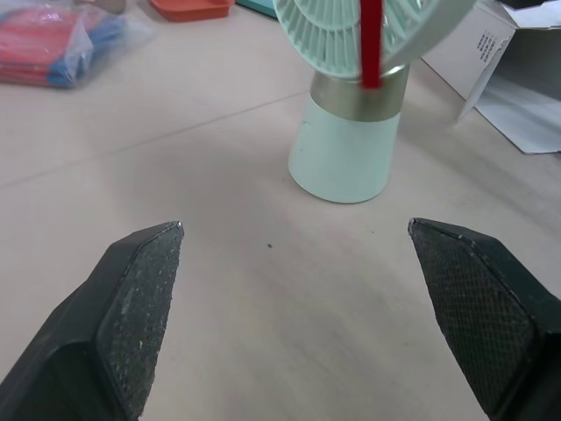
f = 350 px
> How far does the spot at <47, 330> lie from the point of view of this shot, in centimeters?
~5.7 cm
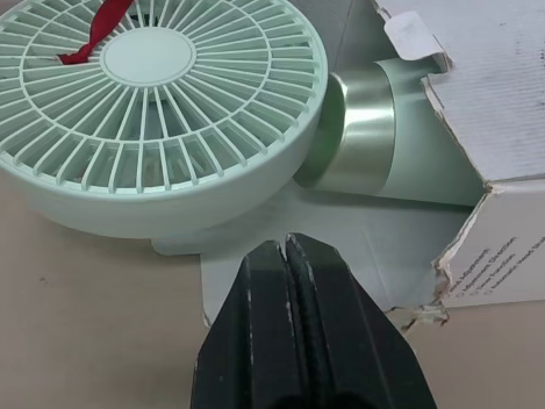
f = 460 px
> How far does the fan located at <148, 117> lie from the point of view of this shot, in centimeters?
~16.1 cm
